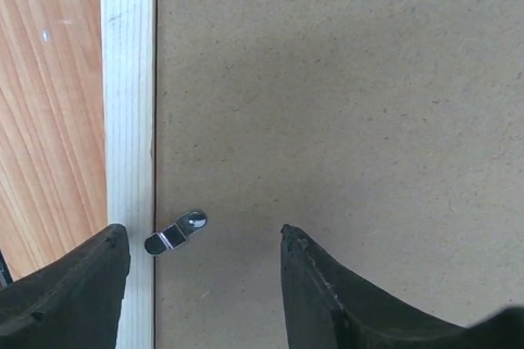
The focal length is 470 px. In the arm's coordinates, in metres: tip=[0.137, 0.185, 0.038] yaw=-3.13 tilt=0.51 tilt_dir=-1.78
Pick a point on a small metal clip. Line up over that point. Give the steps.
Small metal clip: pixel (163, 240)
Spot straight below the gripper: (196, 214)
Error right in the picture ≈ -0.012 m
Error up in the picture ≈ -0.008 m
Picture right, in the arm's axes = (cos(yaw), sin(yaw)) = (cos(-3.13), sin(-3.13)) = (-1.000, -0.012)
Picture up, in the arm's axes = (-sin(yaw), cos(yaw)) = (0.012, -1.000)
Move = error right × picture right + error up × picture up = -0.012 × (-1.000, -0.012) + (-0.008) × (0.012, -1.000) = (0.012, 0.008) m
Target = tip + move = (0.137, 0.185) + (0.012, 0.008) = (0.149, 0.193) m
Distance to move = √(0.012² + 0.008²) = 0.014 m
Lined up before moving (within 0.02 m)? 0.014 < 0.02, so yes
